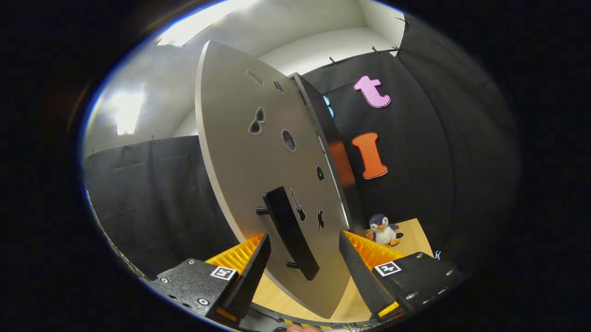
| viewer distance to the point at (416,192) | 70 centimeters |
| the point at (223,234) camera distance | 105 centimeters |
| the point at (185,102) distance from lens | 163 centimeters |
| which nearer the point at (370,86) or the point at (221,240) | The point at (370,86) |
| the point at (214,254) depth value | 92 centimeters |
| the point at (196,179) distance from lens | 101 centimeters |
